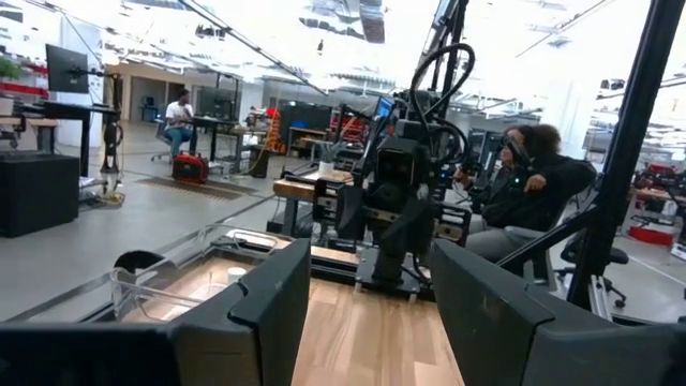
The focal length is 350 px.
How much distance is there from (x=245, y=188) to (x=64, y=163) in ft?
8.311

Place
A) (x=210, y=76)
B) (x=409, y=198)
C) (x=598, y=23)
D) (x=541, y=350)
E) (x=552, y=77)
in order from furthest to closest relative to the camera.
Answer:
(x=210, y=76) → (x=552, y=77) → (x=598, y=23) → (x=409, y=198) → (x=541, y=350)

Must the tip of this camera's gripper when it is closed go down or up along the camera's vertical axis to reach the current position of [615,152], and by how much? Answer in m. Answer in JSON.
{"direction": "up", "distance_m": 0.094}

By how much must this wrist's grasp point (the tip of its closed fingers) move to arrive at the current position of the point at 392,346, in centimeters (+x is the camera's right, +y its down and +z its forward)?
(6.1, 20.8, 41.1)

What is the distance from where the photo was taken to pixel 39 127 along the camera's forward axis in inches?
132.15

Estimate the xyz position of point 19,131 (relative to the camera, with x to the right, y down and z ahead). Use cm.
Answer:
(-295.1, -58.5, 311.3)

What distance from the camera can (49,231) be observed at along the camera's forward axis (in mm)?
2827

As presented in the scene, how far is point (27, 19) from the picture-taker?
4.019 meters

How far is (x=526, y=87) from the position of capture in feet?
15.870

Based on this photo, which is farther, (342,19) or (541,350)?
(342,19)

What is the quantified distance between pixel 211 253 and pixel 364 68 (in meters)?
4.856

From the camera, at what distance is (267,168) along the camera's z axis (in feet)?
18.817

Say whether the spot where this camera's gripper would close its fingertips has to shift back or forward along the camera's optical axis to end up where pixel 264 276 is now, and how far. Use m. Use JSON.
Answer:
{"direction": "back", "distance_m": 0.032}

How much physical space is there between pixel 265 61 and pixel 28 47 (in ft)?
9.230

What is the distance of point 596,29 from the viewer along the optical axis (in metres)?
4.229

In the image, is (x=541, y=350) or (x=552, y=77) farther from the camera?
(x=552, y=77)

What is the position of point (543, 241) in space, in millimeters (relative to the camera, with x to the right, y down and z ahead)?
(373, 86, 648)

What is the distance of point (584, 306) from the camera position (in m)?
0.643

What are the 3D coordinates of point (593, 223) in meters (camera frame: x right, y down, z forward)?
(0.450, 0.050, 0.625)

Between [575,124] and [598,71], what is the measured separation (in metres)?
0.681

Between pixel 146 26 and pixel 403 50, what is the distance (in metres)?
3.714

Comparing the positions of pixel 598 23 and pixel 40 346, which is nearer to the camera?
pixel 40 346

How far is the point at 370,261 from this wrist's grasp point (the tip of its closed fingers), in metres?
0.675

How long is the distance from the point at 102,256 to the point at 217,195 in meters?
2.339

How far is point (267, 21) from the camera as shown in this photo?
507.2cm

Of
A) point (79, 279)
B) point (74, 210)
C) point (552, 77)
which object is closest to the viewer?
point (79, 279)

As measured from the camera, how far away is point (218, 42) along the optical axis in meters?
5.177
